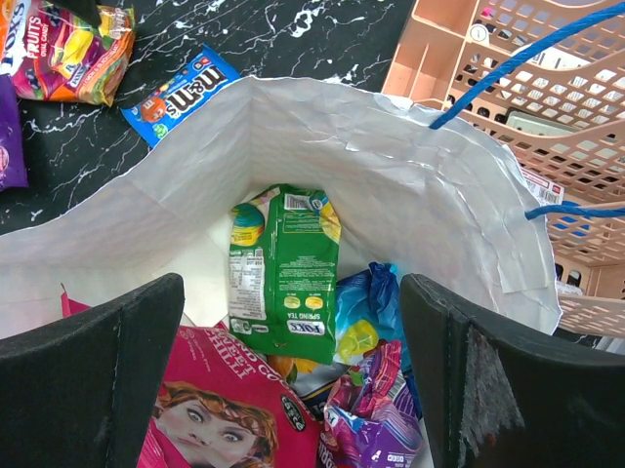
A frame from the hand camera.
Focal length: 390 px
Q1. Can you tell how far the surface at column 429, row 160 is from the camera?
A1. around 23.5 centimeters

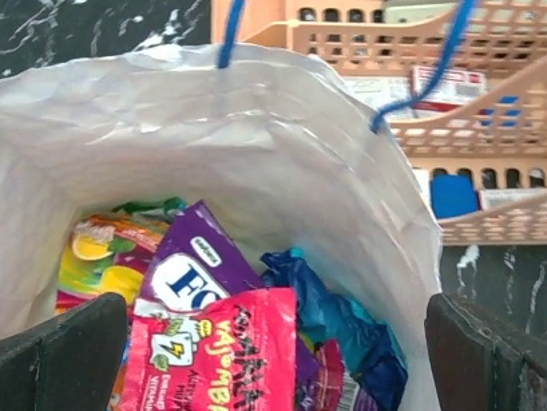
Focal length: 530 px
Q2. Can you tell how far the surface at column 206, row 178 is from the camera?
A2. around 34.4 centimeters

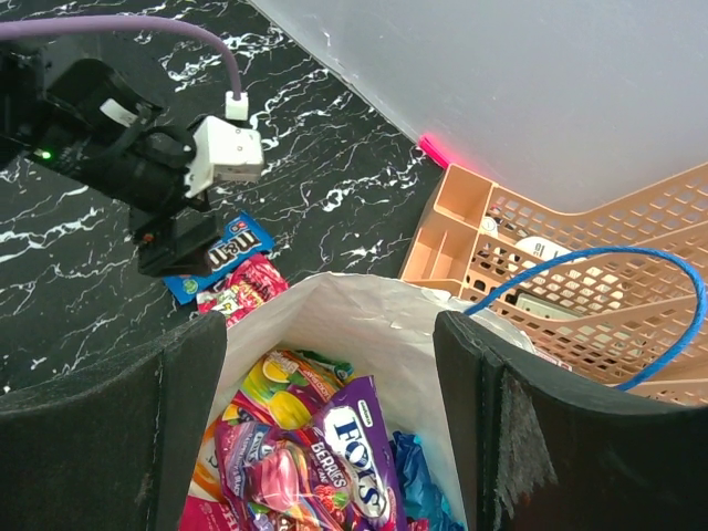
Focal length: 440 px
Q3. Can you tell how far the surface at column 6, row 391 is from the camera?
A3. around 43.2 centimeters

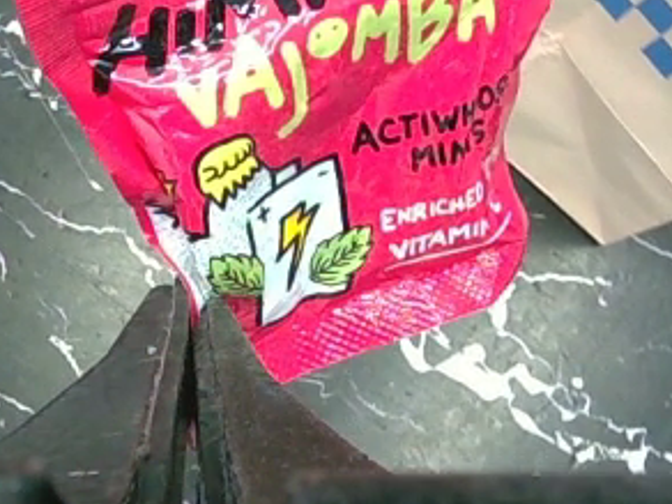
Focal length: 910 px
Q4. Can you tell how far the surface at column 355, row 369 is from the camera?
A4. around 37.4 centimeters

